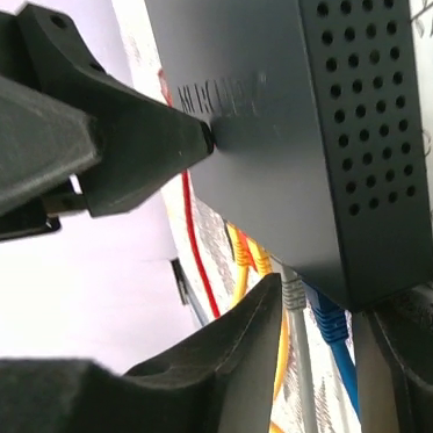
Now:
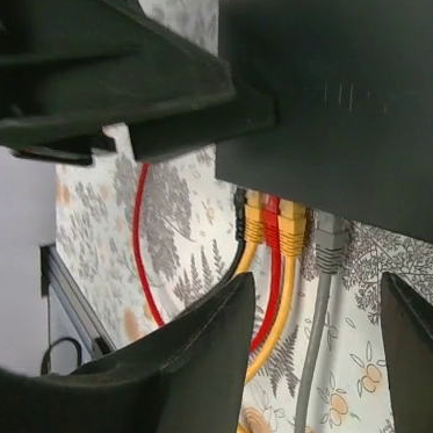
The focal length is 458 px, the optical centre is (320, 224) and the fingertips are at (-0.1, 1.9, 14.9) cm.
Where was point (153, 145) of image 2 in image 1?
[103, 200]
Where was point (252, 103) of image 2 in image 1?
[182, 131]
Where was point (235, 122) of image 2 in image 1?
[167, 158]
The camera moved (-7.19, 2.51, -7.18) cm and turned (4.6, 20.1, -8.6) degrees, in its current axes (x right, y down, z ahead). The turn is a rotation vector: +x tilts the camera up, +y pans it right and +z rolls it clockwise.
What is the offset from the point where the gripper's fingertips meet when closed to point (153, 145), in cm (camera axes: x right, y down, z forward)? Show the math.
Same point in image 1: (103, 200)
Lens distortion: small
Without the rotation = (103, 200) rotated by (-4.6, -20.1, 8.6) degrees = (-137, 180)
Parallax in x = -137 - 153 = -290 px
Pixels from centre = -137 - 320 = -457 px
Depth = (focal length * move right - pixels from centre * move ahead) / parallax = (458 * (-7.19) - (-457) * (-7.18)) / (-290) = (-3293.02 - 3281.26) / (-290) = -6574.28 / (-290) = 22.7 cm
Right of the camera = (x - centre x) * depth / focal length = (153 - 320) * 22.7 / 458 = -8.3 cm
Down from the camera = (y - centre y) * depth / focal length = (145 - 224) * 22.7 / 458 = -3.9 cm
From the fingertips = (right, down, depth) - fingertips = (-8.3, -3.9, 22.7) - (-0.1, 1.9, 14.9) = (-8.2, -5.8, 7.8) cm
Between the fingers? no
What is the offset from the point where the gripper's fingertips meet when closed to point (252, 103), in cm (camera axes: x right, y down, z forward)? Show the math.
Same point in image 1: (182, 131)
Lens distortion: small
Without the rotation = (182, 131) rotated by (-4.6, -20.1, 8.6) degrees = (-1, 119)
Parallax in x = -1 - 252 = -253 px
Pixels from centre = -1 - 320 = -321 px
Depth = (focal length * move right - pixels from centre * move ahead) / parallax = (458 * (-7.19) - (-321) * (-7.18)) / (-253) = (-3293.02 - 2304.78) / (-253) = -5597.8 / (-253) = 22.1 cm
Right of the camera = (x - centre x) * depth / focal length = (252 - 320) * 22.1 / 458 = -3.3 cm
Down from the camera = (y - centre y) * depth / focal length = (103 - 224) * 22.1 / 458 = -5.8 cm
From the fingertips = (right, down, depth) - fingertips = (-3.3, -5.8, 22.1) - (-0.1, 1.9, 14.9) = (-3.2, -7.7, 7.2) cm
Between the fingers? no
